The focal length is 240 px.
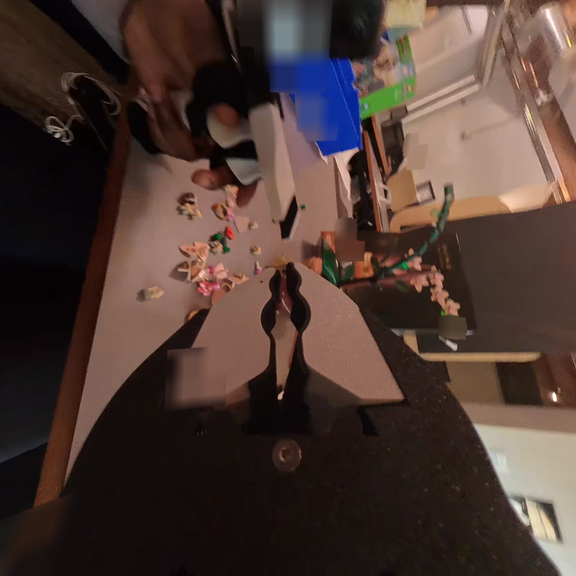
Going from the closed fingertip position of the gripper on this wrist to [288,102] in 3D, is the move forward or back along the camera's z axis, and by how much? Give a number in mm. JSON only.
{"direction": "forward", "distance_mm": 367}

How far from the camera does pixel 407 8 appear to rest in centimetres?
82.2

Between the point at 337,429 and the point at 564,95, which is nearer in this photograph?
the point at 337,429

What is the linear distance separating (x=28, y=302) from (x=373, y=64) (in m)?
1.230

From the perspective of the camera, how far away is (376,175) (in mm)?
2294

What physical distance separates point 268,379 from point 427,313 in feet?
1.388

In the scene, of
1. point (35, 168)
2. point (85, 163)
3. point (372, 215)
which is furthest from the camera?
point (372, 215)

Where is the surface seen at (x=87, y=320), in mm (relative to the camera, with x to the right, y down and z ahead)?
(-132, 21, 159)

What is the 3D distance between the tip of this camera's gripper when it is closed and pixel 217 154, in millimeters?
102

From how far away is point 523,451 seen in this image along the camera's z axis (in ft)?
11.036

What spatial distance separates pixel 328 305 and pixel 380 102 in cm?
114.4

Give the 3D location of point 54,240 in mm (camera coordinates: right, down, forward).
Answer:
(-240, -49, 249)

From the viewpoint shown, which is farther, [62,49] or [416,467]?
[62,49]

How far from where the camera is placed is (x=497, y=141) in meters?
4.326

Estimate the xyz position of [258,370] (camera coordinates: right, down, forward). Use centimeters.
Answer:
(-0.8, 2.4, 7.0)

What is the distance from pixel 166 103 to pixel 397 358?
8.08 inches

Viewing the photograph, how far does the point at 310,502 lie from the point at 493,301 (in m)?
0.575

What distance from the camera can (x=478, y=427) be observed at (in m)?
3.654

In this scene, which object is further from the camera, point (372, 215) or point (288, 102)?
point (372, 215)

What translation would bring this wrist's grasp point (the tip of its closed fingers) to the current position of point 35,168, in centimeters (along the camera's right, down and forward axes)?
(-24.9, -10.7, 9.6)

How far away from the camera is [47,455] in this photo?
0.142 m

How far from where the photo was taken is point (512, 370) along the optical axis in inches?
187.39

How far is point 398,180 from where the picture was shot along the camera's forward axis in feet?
6.925

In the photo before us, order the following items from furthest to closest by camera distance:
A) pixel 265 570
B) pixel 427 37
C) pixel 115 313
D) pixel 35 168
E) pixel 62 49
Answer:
pixel 427 37 → pixel 62 49 → pixel 35 168 → pixel 115 313 → pixel 265 570

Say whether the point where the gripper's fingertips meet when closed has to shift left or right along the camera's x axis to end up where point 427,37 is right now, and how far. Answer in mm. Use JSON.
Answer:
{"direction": "right", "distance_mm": 2727}

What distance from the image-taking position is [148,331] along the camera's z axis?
0.605 ft

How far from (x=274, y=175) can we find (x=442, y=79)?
684.8 cm
